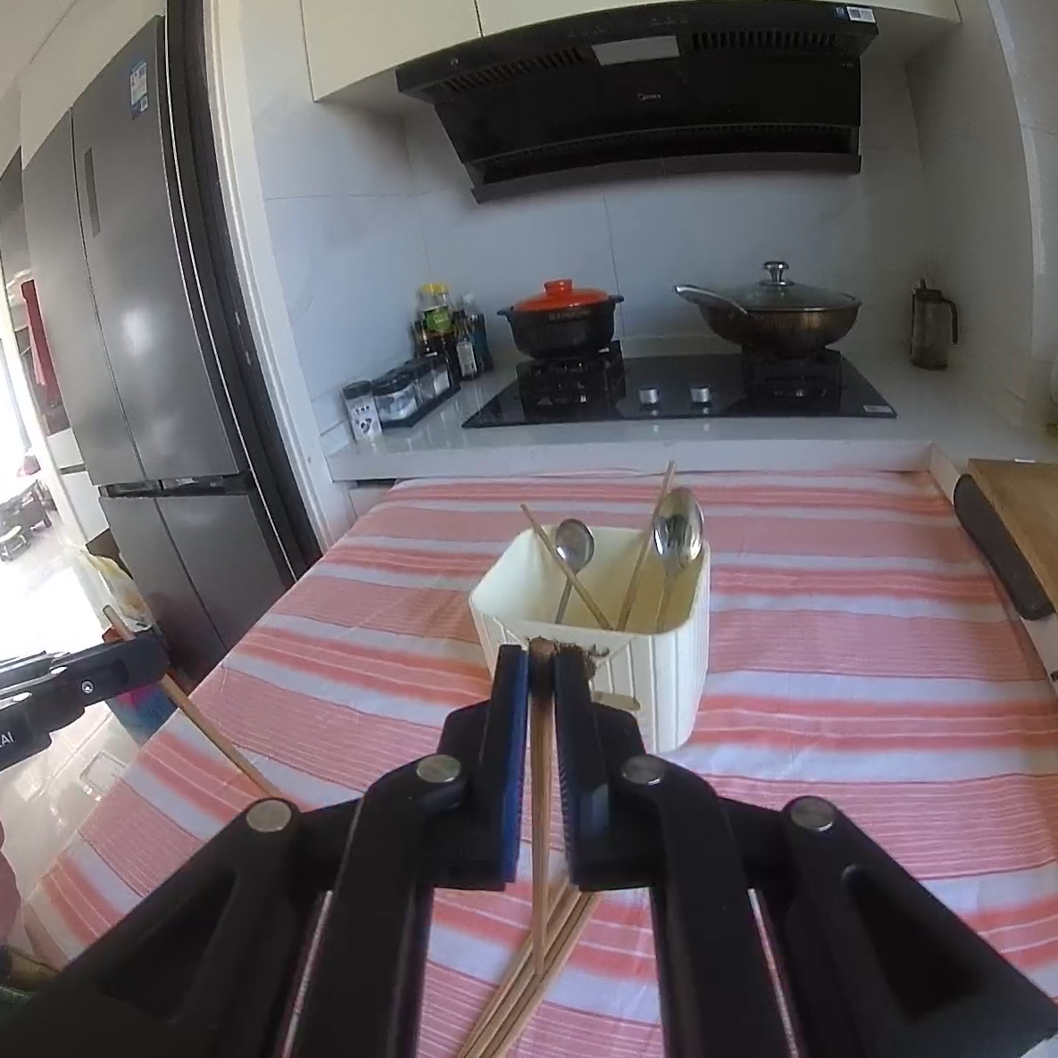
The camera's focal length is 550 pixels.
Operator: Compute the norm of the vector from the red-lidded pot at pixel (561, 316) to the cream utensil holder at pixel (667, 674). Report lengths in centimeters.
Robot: 78.3 cm
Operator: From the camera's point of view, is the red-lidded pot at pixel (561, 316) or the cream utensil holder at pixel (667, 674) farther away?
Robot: the red-lidded pot
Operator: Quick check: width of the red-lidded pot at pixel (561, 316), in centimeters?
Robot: 20.8 cm
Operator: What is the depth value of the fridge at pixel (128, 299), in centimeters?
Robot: 87.7 cm
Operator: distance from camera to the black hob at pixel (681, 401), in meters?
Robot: 0.907 m
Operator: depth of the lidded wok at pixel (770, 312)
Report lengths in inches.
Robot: 31.1 in
